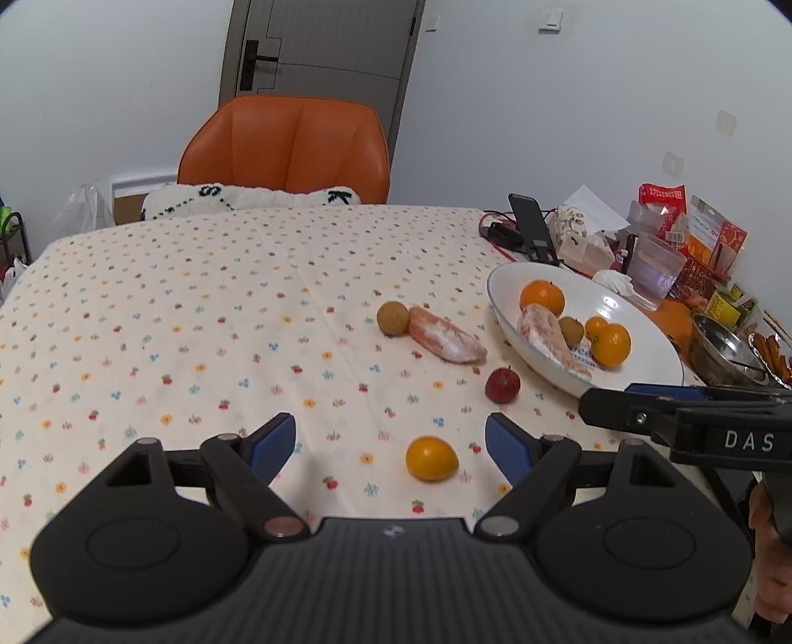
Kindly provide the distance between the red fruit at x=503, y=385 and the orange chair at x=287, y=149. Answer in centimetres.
74.5
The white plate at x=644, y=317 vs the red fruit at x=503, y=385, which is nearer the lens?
red fruit
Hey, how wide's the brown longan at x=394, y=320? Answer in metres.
0.025
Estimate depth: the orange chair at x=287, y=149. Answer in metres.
0.744
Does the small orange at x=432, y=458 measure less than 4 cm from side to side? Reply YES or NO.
YES
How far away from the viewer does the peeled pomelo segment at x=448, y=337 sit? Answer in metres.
0.268
